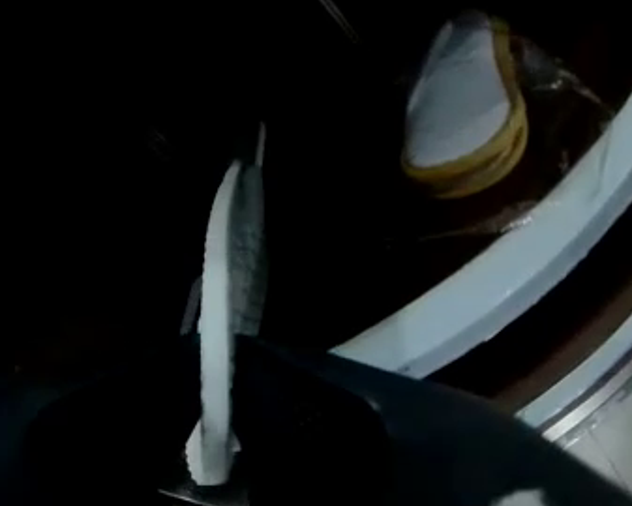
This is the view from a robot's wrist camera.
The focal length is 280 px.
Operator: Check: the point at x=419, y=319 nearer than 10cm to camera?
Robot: no
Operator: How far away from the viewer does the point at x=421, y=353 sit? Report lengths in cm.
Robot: 12.8cm
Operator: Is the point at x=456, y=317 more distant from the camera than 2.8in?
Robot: yes
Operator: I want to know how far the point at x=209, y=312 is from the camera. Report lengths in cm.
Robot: 10.4cm
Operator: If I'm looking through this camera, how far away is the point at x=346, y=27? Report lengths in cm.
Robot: 34.0cm
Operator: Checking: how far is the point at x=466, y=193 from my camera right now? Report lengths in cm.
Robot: 15.8cm
